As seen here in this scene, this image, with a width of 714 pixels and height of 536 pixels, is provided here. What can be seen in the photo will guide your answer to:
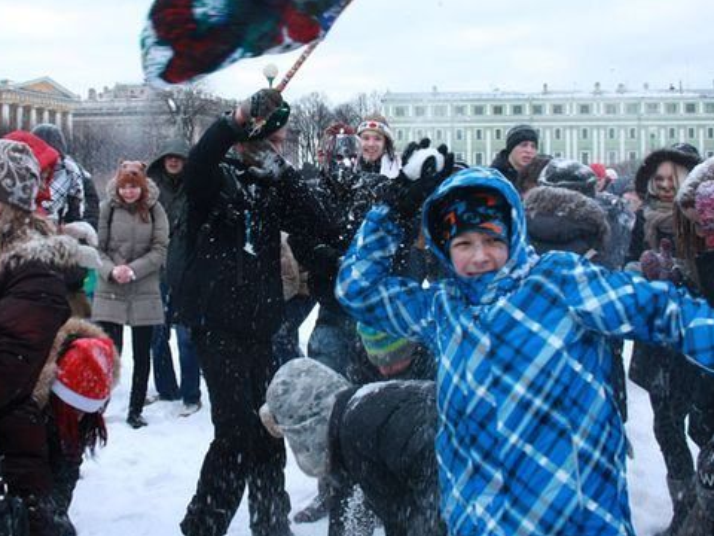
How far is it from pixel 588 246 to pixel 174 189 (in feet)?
10.6

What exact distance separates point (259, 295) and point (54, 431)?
1114 millimetres

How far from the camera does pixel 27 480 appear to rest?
2558mm

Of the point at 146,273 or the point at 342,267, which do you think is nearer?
the point at 342,267

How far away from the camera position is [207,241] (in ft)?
12.1

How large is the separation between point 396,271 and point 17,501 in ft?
5.58

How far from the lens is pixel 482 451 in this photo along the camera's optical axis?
2.33 metres

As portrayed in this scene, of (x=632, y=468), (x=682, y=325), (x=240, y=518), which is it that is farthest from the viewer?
(x=632, y=468)

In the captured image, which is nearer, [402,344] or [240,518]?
[402,344]

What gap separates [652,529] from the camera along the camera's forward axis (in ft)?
14.9

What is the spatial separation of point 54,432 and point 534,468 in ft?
5.33

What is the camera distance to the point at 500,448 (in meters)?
2.30

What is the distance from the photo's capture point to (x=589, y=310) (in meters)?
2.28

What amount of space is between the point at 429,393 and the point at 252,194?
1.32 m

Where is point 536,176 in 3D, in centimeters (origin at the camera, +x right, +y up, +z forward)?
(128, 66, 631)

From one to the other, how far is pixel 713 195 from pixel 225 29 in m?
1.88

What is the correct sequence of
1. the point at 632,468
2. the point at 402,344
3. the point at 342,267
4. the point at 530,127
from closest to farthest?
the point at 342,267
the point at 402,344
the point at 632,468
the point at 530,127

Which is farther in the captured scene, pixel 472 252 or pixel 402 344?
pixel 402 344

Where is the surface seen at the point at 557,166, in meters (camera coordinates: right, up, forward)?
(1.32, 0.67, 5.82)

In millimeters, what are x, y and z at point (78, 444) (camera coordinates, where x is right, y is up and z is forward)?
(-985, -622, 3068)

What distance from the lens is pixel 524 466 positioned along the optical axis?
2.27 metres

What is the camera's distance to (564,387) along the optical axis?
2295 mm

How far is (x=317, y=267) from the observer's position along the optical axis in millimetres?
3534
